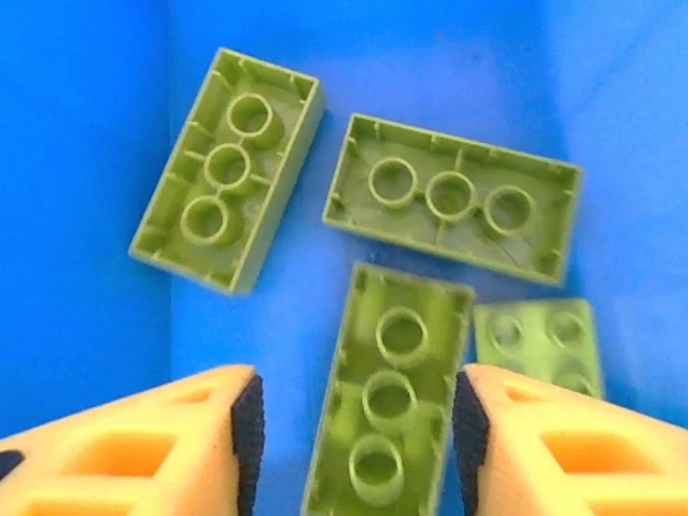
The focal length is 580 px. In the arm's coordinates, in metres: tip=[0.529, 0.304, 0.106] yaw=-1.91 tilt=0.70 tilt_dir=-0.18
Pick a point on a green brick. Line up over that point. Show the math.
Green brick: pixel (388, 416)
Spot straight below the gripper: (386, 364)
Gap right in the picture ≈ 0.000 m
Gap up in the picture ≈ -0.013 m
Picture right, in the arm's axes = (cos(yaw), sin(yaw)) = (cos(-1.91), sin(-1.91)) = (-0.333, -0.943)
Picture up, in the arm's axes = (-sin(yaw), cos(yaw)) = (0.943, -0.333)
Move = gap right * picture right + gap up * picture up = 0.000 * (-0.333, -0.943) + (-0.013) * (0.943, -0.333) = (-0.012, 0.004) m
Goal = tip + move = (0.529, 0.304) + (-0.012, 0.004) = (0.517, 0.308) m
Length of the move = sqrt((-0.012)^2 + 0.004^2) = 0.013 m
Already lined up (within 0.02 m)? 0.013 < 0.02, so yes
